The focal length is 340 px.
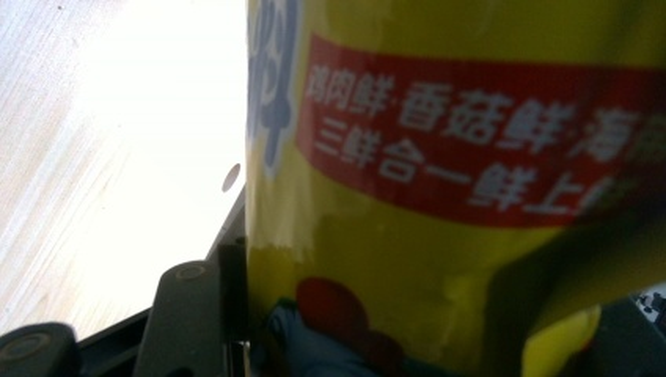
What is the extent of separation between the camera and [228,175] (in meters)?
0.556

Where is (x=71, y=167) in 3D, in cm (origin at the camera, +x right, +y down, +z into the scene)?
(-17.4, -1.4, 22.6)

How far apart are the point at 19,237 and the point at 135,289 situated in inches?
9.62

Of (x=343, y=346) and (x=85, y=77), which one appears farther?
(x=85, y=77)

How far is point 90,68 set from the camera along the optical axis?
0.659 ft

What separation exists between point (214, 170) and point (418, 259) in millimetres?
467

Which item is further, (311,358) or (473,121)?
(311,358)

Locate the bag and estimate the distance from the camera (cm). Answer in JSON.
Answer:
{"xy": [456, 195], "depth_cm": 5.1}

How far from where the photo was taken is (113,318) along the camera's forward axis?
16.30 inches

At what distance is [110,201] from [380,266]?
0.303 meters

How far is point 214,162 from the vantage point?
46.8 centimetres

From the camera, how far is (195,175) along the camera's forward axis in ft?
1.409

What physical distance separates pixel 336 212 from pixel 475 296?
1.04 inches

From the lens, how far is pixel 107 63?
0.211 meters

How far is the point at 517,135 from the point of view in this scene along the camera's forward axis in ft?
0.154

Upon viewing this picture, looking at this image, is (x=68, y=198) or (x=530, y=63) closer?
(x=530, y=63)

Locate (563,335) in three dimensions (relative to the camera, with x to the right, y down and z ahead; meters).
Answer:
(0.041, 0.026, 0.060)

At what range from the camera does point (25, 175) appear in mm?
197
